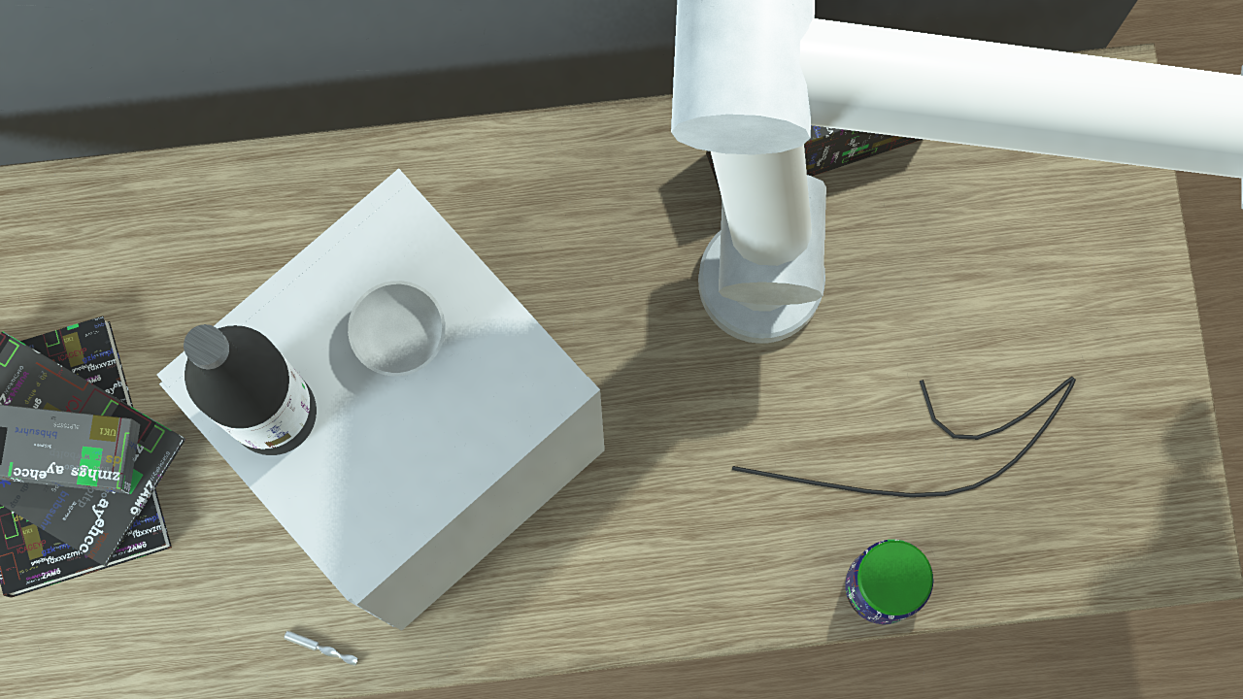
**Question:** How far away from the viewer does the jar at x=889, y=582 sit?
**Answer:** Looks like 206cm.

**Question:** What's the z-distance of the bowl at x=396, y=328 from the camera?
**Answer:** I'd estimate 184cm.

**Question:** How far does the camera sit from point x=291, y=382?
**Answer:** Looks like 170cm.

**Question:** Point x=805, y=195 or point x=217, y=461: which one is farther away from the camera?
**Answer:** Point x=217, y=461 lies farther out.

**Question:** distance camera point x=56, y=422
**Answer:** 212cm or so.

